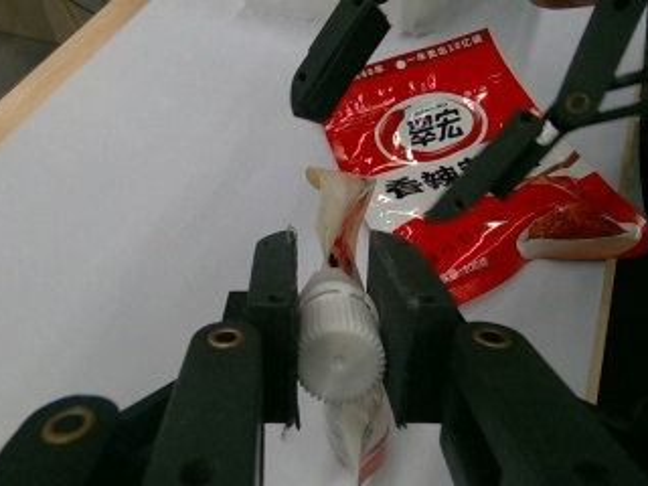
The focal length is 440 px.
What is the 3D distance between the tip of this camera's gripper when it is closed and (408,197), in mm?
204

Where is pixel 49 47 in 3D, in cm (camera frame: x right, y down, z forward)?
(-102.5, -73.1, 154.9)

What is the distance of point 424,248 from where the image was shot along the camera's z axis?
274 millimetres

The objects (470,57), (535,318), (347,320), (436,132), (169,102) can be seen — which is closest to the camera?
(347,320)

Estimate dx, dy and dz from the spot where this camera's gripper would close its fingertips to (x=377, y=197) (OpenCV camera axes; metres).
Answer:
(0.037, -0.039, 0.199)

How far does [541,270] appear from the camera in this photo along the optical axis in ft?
0.927

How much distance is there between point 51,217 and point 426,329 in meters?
0.351

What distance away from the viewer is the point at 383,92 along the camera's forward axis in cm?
36.3

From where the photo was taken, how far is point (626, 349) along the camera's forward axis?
313 millimetres

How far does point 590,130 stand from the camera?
0.338 metres

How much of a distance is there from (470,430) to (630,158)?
33.1 centimetres

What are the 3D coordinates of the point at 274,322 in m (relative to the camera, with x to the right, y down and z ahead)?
(-0.009, 0.014, 0.075)

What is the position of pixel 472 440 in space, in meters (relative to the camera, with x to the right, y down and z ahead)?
(0.022, 0.030, 0.068)

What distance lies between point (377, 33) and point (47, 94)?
17.69 inches

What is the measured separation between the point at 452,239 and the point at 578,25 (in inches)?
10.72

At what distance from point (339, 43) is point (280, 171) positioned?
20.5cm

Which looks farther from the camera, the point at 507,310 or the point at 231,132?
the point at 231,132

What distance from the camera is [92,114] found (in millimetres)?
395

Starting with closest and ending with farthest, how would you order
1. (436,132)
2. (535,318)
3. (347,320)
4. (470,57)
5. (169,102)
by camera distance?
(347,320) < (535,318) < (436,132) < (470,57) < (169,102)

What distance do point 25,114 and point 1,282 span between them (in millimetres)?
222

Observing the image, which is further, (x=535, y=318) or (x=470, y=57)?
(x=470, y=57)

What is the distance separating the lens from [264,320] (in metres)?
0.074

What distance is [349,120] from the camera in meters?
0.356

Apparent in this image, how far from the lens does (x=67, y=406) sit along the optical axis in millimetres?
57

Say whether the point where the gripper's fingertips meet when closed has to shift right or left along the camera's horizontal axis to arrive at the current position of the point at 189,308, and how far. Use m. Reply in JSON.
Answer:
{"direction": "left", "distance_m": 0.089}

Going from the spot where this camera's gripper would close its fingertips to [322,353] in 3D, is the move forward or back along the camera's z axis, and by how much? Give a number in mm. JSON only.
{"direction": "back", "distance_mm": 33}

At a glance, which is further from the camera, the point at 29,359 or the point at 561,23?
the point at 561,23
